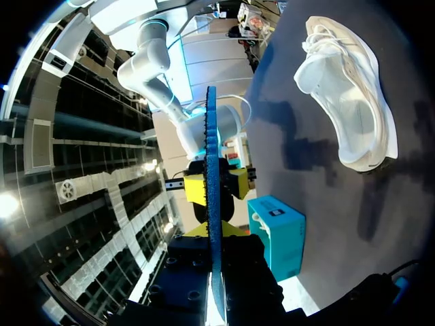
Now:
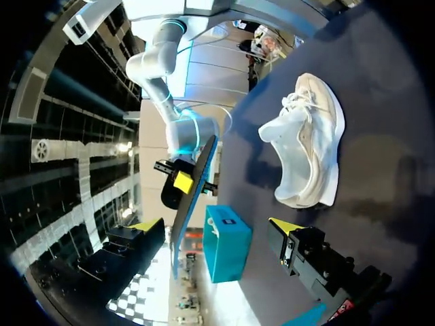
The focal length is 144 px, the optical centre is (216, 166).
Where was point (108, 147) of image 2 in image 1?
[134, 170]
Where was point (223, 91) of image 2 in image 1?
[229, 82]
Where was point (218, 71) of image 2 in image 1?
[218, 65]
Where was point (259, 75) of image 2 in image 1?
[259, 56]
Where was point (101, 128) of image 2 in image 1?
[122, 153]
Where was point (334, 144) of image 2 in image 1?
[377, 81]
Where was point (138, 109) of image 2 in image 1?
[152, 126]
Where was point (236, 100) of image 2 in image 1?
[245, 87]
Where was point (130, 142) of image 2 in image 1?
[154, 160]
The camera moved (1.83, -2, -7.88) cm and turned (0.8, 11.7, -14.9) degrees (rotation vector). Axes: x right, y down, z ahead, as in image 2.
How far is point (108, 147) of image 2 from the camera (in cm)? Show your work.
In image 1: (134, 170)
Lens distortion: too large to triangulate
Depth ≈ 415.4 cm
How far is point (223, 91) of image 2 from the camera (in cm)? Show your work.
In image 1: (229, 82)
Lens distortion: too large to triangulate
Depth ≈ 217.9 cm
